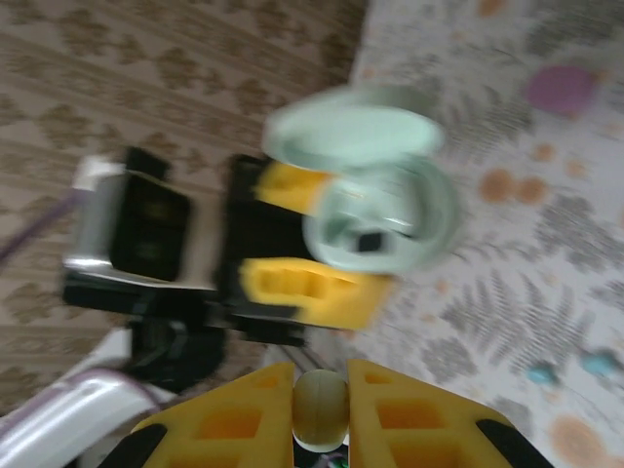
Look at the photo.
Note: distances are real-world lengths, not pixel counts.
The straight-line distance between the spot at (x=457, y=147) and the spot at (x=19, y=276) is 672 millimeters.
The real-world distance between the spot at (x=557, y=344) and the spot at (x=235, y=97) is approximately 611 millimeters.
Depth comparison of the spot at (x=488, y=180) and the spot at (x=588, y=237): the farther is the spot at (x=488, y=180).
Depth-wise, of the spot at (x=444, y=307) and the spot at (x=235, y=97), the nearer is the spot at (x=444, y=307).
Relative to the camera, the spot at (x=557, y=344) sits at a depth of 340 millimeters.
